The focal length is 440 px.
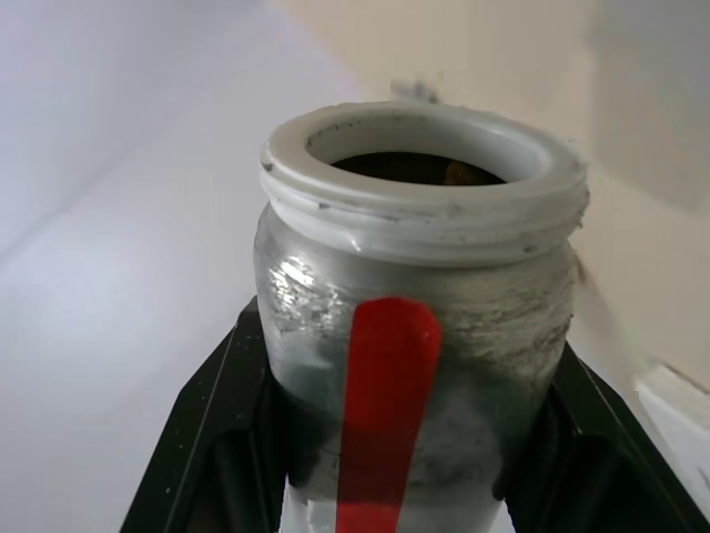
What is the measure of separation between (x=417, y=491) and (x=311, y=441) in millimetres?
17

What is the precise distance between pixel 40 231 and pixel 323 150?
2.534 feet

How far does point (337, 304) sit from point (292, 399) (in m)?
0.018

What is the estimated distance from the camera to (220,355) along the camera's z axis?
6.7 cm

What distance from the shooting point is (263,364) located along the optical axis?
0.211 feet

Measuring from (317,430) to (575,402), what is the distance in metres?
0.037

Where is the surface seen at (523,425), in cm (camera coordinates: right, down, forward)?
(2.5, 2.3, 6.3)

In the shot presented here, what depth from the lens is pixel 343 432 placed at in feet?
0.198

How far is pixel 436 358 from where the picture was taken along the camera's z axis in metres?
0.054

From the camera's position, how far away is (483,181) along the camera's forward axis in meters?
0.068

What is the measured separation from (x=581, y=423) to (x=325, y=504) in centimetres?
4.0

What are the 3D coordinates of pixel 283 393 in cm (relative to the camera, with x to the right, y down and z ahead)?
(-1.0, 1.8, 6.4)

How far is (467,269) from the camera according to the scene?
5.4cm

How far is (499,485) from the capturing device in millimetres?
68

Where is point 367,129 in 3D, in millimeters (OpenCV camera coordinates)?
(2, -21, 68)

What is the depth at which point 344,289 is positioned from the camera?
0.055 meters

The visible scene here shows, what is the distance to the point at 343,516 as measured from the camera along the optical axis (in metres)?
0.068

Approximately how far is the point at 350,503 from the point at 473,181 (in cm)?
5.3
